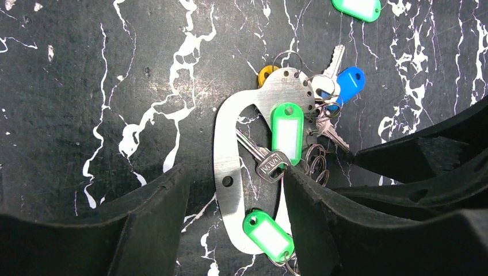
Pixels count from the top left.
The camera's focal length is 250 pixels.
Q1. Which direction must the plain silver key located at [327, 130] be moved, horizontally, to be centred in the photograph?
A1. left

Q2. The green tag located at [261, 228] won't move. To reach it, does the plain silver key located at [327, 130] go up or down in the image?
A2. down

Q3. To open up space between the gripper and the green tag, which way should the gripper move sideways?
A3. left

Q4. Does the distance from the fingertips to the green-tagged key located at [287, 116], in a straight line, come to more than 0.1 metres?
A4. No

